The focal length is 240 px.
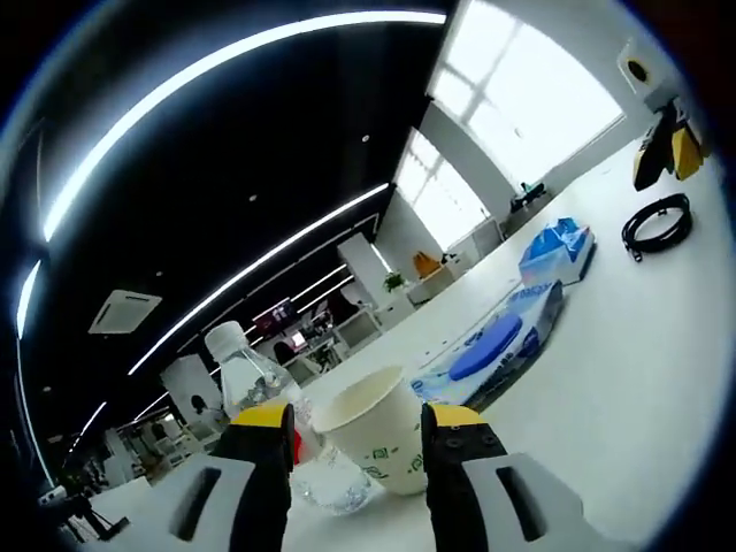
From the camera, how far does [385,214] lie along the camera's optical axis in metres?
5.406

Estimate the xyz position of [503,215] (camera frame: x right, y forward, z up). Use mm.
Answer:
(1765, 2628, 960)

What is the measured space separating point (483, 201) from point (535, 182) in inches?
35.70

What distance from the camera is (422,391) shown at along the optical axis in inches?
9.92

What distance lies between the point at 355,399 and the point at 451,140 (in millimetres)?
3382

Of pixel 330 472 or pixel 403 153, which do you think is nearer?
pixel 330 472

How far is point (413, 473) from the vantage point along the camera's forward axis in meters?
0.123

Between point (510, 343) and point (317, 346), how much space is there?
254.9cm

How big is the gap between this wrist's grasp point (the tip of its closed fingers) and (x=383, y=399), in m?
0.016

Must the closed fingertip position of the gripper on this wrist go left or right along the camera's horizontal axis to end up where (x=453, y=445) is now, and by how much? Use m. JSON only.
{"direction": "right", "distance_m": 0.034}

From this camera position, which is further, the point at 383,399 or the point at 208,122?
the point at 208,122

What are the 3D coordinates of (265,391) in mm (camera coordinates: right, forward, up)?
(-66, 144, -67)

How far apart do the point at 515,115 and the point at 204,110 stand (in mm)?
2960

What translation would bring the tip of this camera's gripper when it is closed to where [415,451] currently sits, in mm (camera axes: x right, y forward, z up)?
(35, 1, -49)

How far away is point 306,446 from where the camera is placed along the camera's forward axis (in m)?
0.140

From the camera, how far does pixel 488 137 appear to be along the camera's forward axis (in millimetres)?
2132

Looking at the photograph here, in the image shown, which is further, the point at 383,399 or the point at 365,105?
the point at 365,105

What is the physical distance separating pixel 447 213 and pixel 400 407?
4.067m

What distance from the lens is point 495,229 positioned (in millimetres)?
2270

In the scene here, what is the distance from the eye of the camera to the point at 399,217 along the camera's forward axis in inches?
205.31

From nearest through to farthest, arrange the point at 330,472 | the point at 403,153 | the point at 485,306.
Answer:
the point at 330,472, the point at 485,306, the point at 403,153

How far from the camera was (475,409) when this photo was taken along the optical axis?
0.186 metres

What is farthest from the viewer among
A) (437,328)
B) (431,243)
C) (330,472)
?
(431,243)

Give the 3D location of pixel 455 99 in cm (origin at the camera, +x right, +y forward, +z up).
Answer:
(110.4, 209.4, 230.5)

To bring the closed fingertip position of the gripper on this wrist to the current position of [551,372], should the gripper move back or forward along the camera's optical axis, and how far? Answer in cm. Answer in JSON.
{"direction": "forward", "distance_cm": 2.6}

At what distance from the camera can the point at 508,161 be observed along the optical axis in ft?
6.924

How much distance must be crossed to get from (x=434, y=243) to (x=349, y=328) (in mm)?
2856
